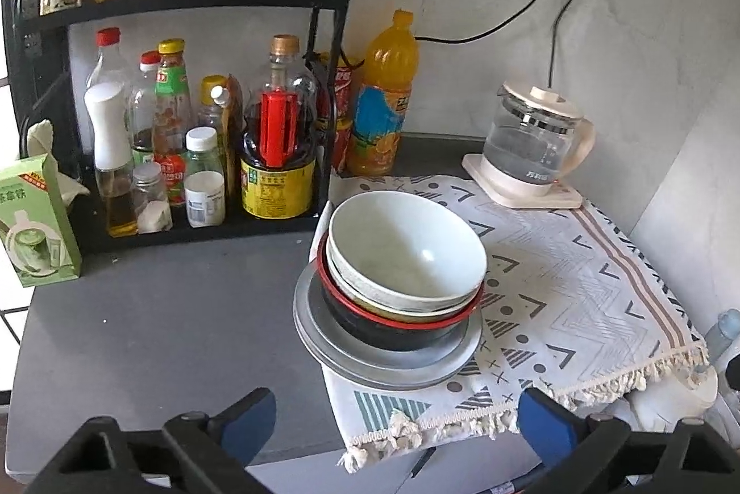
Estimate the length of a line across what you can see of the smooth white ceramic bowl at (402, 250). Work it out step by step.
Real size ≈ 15.6 cm
Opposite edges: (328, 227), (482, 278)
Size in pixels = √((482 - 328)² + (278 - 227)²) = 162 px
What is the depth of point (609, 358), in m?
0.545
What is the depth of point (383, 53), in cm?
56.3
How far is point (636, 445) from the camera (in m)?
0.084
